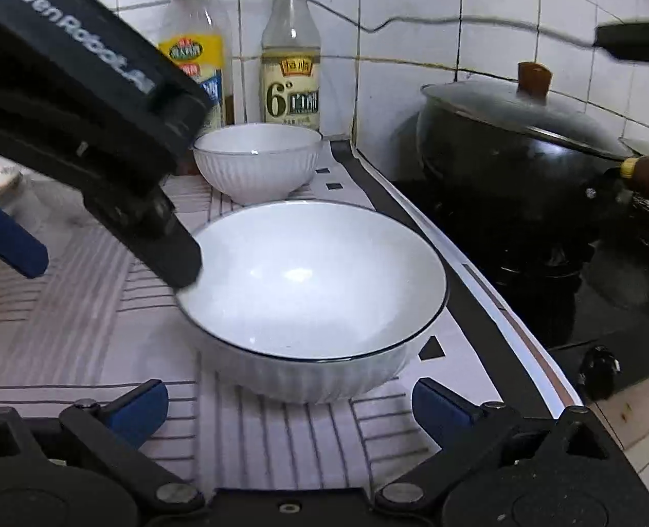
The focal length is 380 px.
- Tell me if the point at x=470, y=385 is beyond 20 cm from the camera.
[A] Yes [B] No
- B
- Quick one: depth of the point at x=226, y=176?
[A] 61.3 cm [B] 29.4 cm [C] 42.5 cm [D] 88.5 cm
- B
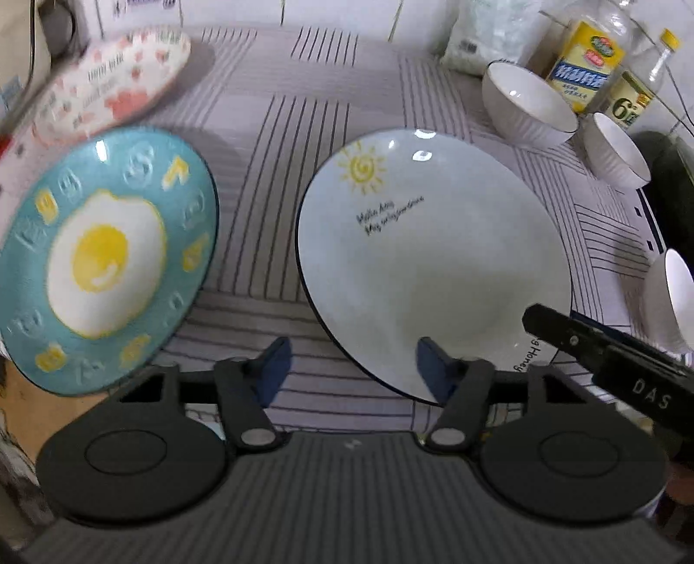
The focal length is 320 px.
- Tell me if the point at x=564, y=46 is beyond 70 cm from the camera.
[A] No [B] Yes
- A
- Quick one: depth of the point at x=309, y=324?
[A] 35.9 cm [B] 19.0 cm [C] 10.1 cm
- B
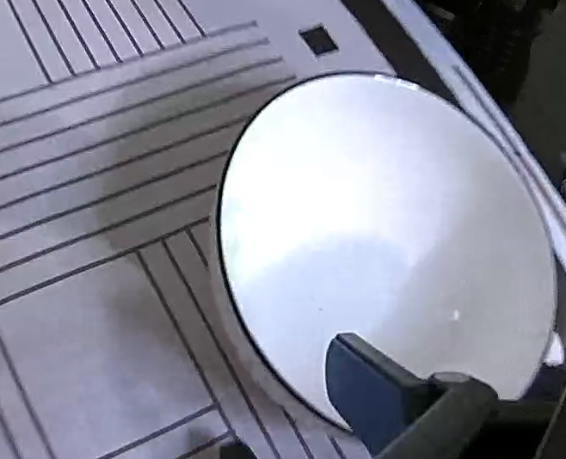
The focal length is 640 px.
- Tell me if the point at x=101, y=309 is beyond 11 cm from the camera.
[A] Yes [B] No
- A
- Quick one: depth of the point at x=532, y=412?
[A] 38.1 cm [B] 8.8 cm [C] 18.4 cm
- B
